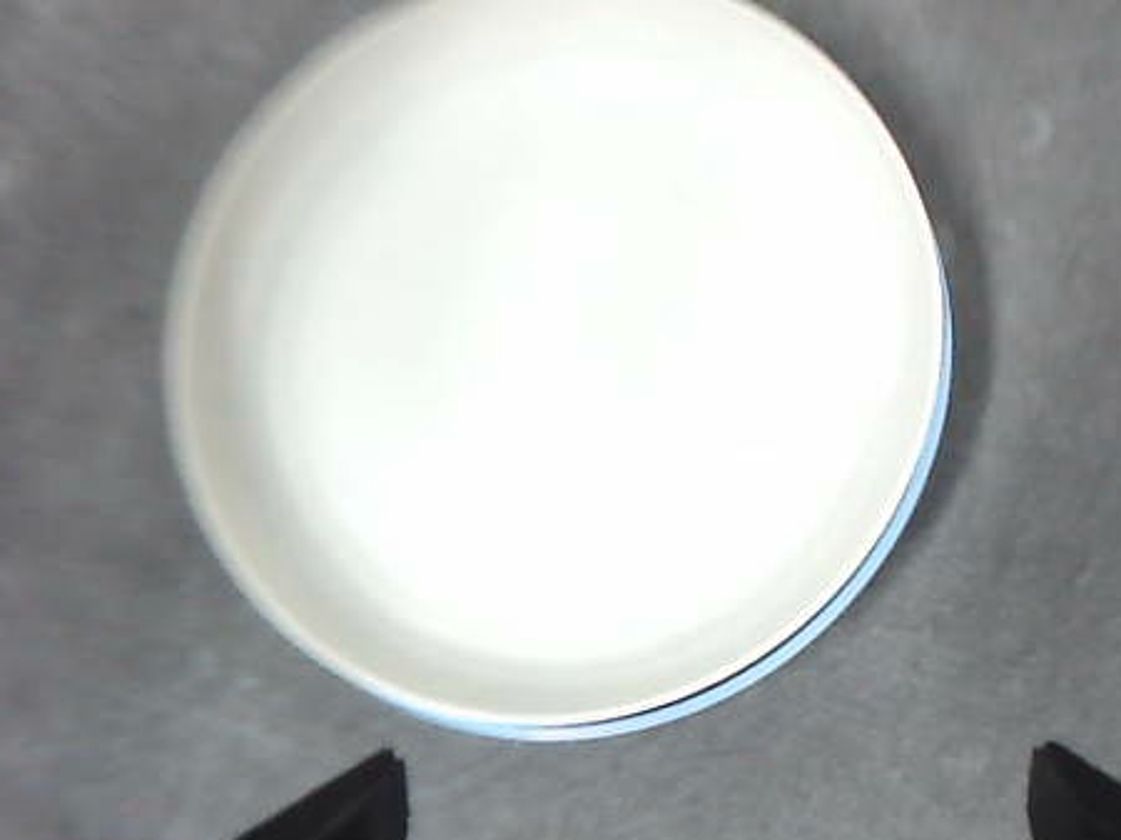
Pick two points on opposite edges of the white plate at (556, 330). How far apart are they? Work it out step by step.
Physical size ≈ 21.7 cm
Edge pixels: (168, 350), (947, 350)
Size in pixels = 947 - 168 = 779 px
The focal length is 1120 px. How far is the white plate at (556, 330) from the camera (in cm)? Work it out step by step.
Distance = focal length * physical size / size in pixels = 1120 * 21.7 / 779 = 31.2 cm
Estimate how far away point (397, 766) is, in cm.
12.2
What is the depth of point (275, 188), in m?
0.342
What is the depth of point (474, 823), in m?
0.304
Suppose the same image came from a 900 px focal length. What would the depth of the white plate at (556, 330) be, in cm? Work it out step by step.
Distance = focal length * physical size / size in pixels = 900 * 21.7 / 779 = 25.1 cm
